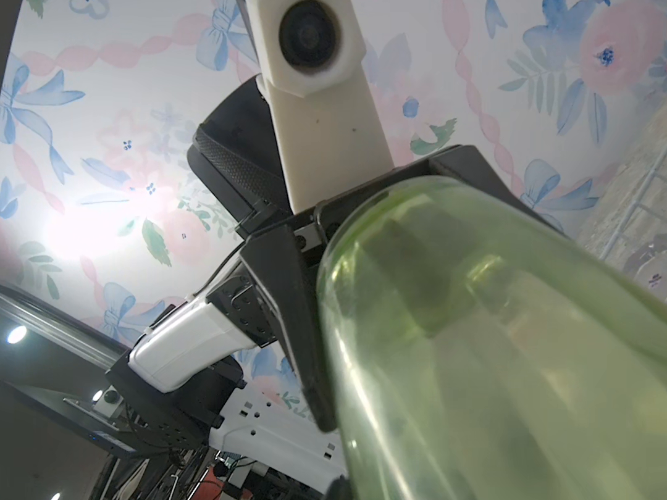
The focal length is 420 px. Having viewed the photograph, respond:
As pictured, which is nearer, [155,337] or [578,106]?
[155,337]

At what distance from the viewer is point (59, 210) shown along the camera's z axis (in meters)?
0.827

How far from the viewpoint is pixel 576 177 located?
662 mm

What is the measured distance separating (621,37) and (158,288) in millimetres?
898

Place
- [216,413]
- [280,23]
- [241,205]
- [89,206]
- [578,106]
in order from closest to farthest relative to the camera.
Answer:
1. [280,23]
2. [241,205]
3. [216,413]
4. [578,106]
5. [89,206]

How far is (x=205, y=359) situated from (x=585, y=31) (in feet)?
2.334

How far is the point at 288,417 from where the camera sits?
48.8 centimetres

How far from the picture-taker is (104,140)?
0.779 m

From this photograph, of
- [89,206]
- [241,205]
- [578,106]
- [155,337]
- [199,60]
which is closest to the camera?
[241,205]

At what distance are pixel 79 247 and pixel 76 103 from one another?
0.774 ft

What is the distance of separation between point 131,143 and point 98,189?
3.96 inches

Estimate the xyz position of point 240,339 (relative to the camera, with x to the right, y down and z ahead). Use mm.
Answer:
(-69, 67, 341)

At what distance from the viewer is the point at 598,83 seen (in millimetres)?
635

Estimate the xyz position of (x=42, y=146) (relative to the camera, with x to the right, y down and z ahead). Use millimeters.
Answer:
(-482, -164, 803)

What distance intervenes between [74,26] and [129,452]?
644 mm

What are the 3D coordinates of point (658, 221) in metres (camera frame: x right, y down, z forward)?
(0.380, -0.032, 0.433)

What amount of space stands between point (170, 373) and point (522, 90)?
635 mm

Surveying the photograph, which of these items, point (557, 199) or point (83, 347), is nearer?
point (557, 199)

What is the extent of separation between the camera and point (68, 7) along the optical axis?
0.742 metres

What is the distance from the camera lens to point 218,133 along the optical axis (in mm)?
236

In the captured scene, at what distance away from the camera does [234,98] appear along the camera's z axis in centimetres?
23.9

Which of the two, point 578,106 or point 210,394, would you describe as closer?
point 210,394

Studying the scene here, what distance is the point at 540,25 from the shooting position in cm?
63.9
